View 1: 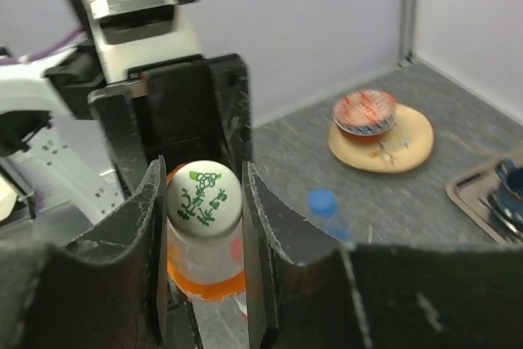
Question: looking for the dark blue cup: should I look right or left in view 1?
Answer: Right

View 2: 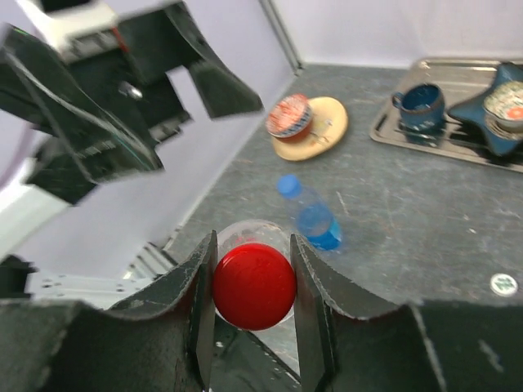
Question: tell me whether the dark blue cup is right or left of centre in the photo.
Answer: Right

